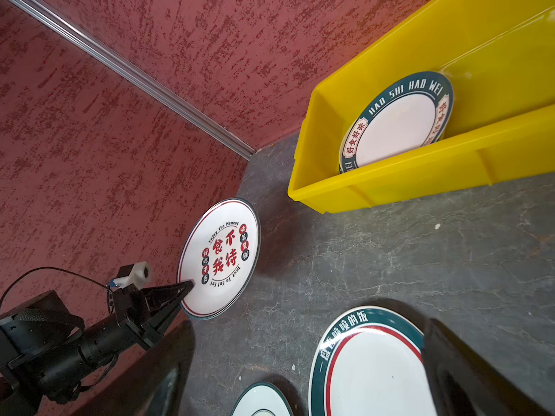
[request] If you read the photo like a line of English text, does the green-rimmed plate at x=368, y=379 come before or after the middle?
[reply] after
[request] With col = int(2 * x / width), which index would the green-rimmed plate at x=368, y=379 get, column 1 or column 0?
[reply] column 1
